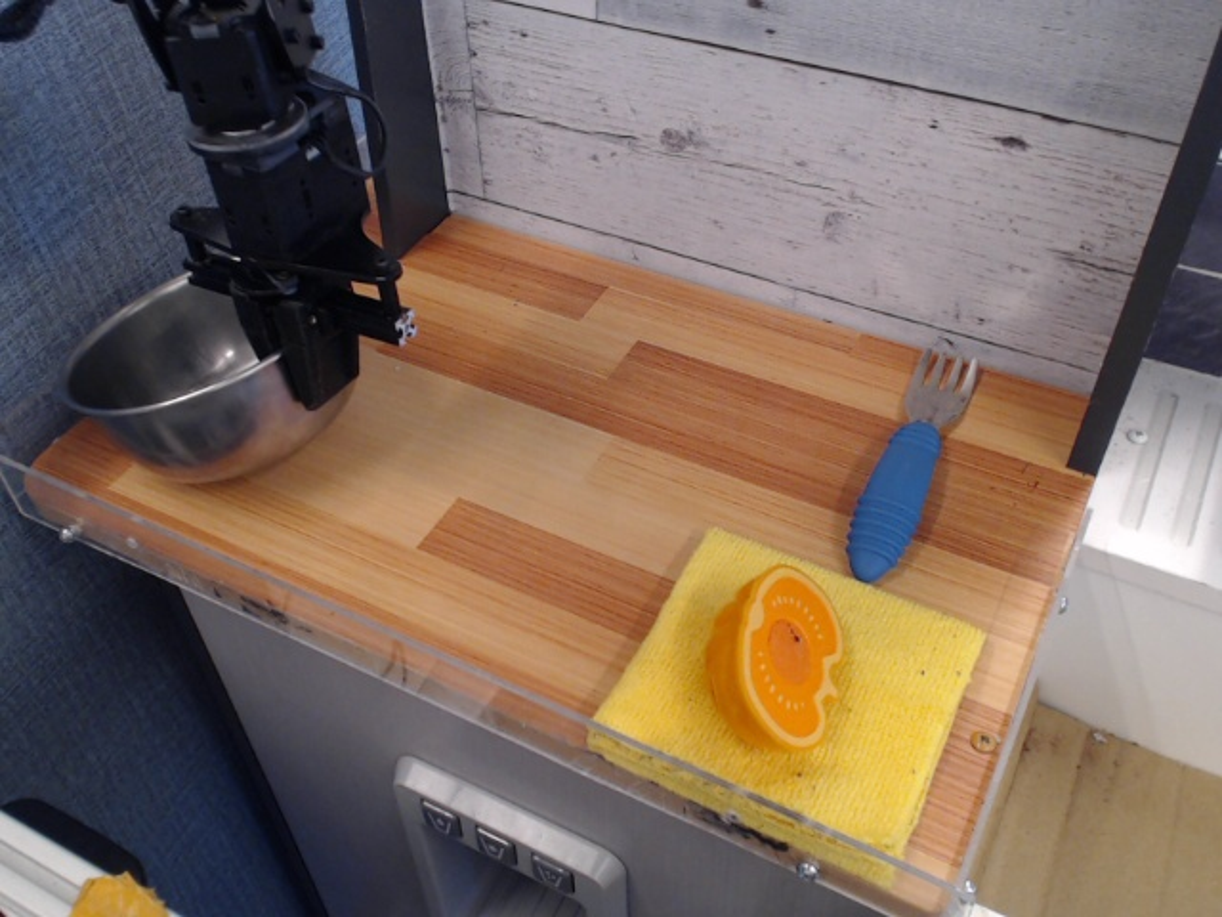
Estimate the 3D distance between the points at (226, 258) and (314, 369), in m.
0.060
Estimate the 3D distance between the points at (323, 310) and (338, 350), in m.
0.030
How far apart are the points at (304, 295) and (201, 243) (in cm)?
5.8
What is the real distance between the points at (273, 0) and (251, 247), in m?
0.088
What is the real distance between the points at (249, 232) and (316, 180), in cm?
2.9
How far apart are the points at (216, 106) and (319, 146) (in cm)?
3.8
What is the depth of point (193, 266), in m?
0.440
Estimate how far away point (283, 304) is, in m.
0.414
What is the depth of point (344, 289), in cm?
42.2
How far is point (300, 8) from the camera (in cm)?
37.6
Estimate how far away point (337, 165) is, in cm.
40.7
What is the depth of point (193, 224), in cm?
42.6
